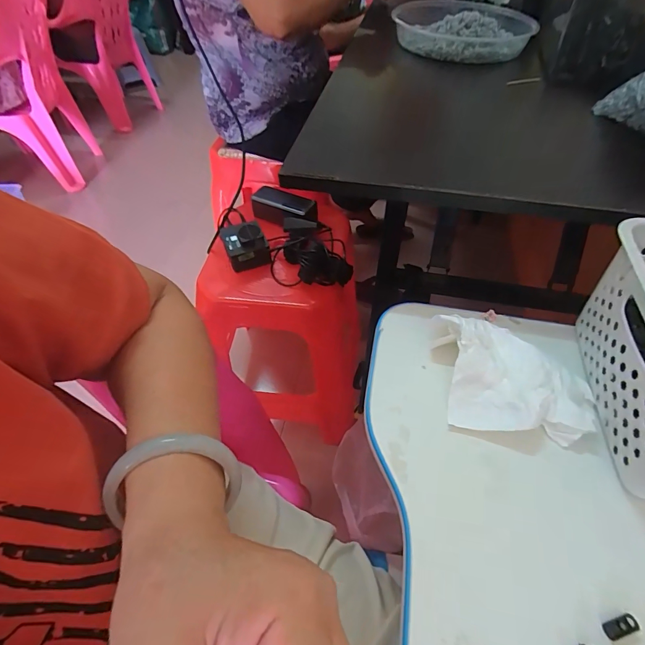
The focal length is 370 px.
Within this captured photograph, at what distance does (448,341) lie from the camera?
34.0 cm

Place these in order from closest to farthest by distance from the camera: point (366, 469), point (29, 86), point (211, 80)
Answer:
1. point (366, 469)
2. point (211, 80)
3. point (29, 86)

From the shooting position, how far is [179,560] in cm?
14.4

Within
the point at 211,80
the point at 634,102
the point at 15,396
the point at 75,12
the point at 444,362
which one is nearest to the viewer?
the point at 15,396

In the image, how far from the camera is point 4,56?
58.59 inches

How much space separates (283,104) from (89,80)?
1919 millimetres

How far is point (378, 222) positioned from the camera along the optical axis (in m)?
1.460

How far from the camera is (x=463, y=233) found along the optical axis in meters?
1.384

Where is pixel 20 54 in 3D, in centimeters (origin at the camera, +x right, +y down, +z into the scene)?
(-116.1, -103.5, 149.8)

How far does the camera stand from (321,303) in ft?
2.091

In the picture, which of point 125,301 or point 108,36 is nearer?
point 125,301

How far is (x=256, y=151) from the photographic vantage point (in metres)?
0.877

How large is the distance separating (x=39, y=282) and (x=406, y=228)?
1448mm

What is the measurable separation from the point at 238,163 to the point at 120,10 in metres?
1.753

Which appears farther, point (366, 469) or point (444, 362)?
point (366, 469)

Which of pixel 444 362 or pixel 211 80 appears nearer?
pixel 444 362

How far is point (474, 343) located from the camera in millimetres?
321

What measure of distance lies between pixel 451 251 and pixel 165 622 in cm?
149.8

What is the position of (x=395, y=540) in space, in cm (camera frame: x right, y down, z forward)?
(13.7, 40.1, 67.6)

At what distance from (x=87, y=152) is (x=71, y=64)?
0.466 meters

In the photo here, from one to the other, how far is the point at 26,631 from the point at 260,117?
86.0 cm

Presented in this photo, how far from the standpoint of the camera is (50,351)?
0.700 feet

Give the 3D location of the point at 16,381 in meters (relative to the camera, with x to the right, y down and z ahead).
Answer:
(-0.143, 0.028, 0.183)
